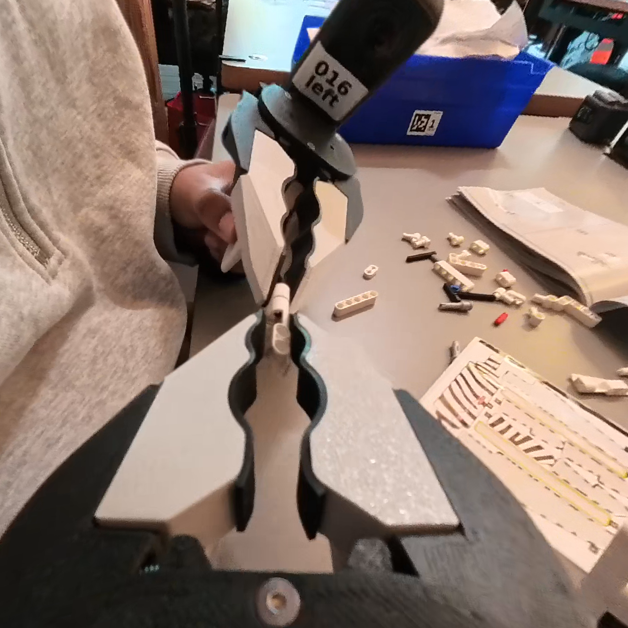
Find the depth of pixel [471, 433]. Around 0.221m
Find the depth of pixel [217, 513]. Around 0.064m
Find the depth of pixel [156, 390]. Around 0.089m
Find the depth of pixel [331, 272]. Around 0.318m
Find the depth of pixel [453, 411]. Around 0.230m
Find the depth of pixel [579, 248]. Around 0.363m
